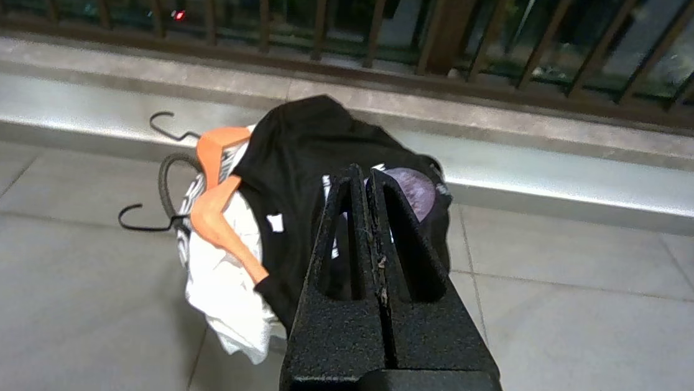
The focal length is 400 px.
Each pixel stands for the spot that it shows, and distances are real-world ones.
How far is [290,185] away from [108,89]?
26.03 inches

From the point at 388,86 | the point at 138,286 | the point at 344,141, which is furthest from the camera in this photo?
the point at 388,86

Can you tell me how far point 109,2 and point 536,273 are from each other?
1241mm

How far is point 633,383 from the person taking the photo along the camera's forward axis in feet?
2.917

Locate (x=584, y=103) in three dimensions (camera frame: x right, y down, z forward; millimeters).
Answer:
(587, -229, 1010)

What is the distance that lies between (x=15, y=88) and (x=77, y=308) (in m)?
0.609

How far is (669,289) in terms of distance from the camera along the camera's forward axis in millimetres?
1082

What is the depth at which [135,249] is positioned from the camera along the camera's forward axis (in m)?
0.928

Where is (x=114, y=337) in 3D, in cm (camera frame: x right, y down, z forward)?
(-46.2, 28.3, 78.9)

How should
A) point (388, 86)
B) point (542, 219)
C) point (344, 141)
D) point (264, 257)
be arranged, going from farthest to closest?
point (542, 219)
point (388, 86)
point (344, 141)
point (264, 257)

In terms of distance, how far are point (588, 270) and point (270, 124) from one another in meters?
0.914

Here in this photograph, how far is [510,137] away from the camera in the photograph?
995 millimetres

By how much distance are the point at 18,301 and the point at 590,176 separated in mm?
1392

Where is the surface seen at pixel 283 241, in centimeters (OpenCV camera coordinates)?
(-9.1, 6.4, 57.7)

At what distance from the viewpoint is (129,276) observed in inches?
34.71

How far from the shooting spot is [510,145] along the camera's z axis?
1010mm

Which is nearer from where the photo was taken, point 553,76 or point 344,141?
point 344,141

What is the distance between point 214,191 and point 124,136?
63.9 cm

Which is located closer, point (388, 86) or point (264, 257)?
point (264, 257)

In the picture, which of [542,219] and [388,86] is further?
[542,219]

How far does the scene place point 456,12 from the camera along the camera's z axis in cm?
90.4

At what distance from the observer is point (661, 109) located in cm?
103.3

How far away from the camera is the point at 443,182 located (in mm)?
606
